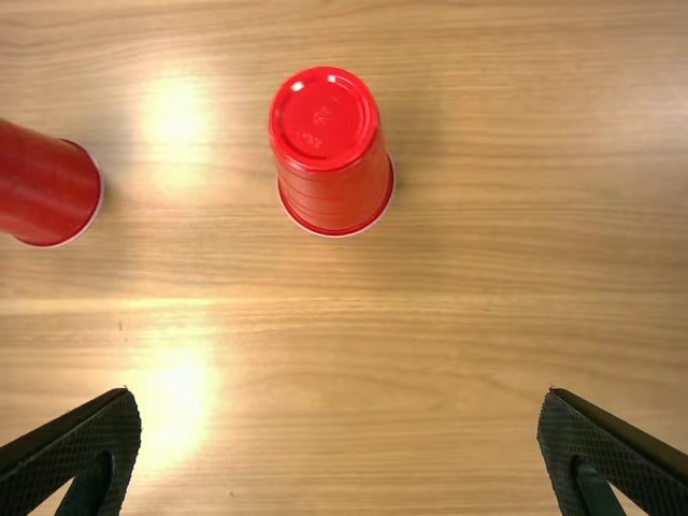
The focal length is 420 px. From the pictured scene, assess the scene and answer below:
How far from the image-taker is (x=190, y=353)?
335 millimetres

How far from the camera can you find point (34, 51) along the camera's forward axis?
1.229 feet

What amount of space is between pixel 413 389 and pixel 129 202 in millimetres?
280

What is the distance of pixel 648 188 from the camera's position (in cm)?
33.0

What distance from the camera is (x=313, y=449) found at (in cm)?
32.1

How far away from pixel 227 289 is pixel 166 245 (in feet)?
0.213

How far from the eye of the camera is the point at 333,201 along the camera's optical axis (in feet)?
0.901

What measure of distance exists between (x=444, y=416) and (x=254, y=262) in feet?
0.630

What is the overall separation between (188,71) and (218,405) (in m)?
0.286

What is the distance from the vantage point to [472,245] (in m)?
0.333

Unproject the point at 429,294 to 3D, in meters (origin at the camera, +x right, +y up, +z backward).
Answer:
(0.073, -0.027, -0.330)

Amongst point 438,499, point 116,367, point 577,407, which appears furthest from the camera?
point 116,367

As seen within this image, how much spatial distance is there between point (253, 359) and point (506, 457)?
0.208m

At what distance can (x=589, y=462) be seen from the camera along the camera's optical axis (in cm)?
7.7

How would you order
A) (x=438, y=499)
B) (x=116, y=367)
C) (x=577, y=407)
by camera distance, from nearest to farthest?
(x=577, y=407) → (x=438, y=499) → (x=116, y=367)

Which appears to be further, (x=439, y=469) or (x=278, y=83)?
(x=278, y=83)

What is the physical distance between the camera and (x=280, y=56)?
360 mm

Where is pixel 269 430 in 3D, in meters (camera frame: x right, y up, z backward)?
(-0.053, -0.134, -0.325)

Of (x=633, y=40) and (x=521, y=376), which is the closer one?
(x=521, y=376)

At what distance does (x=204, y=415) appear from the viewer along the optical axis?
0.329 metres

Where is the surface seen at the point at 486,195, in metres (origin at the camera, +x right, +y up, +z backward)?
(0.121, 0.052, -0.336)

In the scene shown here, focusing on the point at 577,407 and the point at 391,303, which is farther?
the point at 391,303

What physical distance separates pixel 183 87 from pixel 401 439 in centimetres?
34.5
